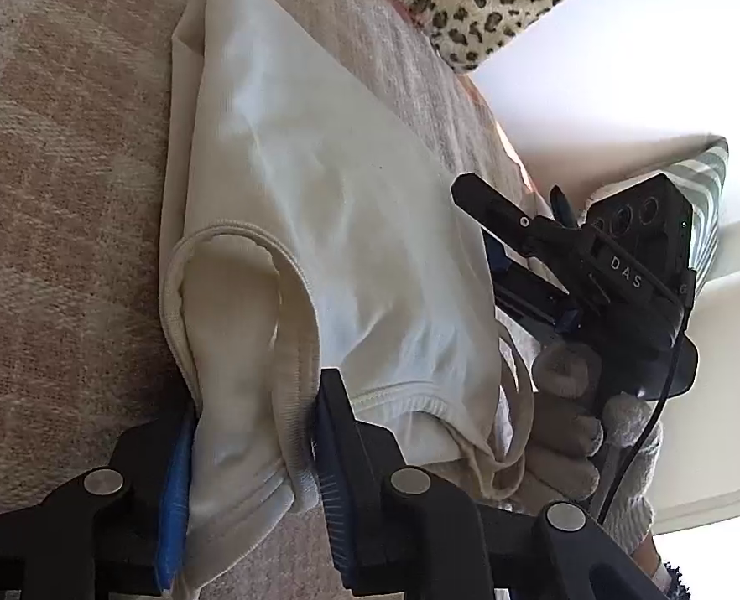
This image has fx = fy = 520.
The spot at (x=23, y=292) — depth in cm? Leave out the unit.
8.7
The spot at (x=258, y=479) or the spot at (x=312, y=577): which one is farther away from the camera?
spot at (x=312, y=577)
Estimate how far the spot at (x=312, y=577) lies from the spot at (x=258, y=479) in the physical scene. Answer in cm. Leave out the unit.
6.4
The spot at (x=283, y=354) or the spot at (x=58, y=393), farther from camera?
spot at (x=283, y=354)
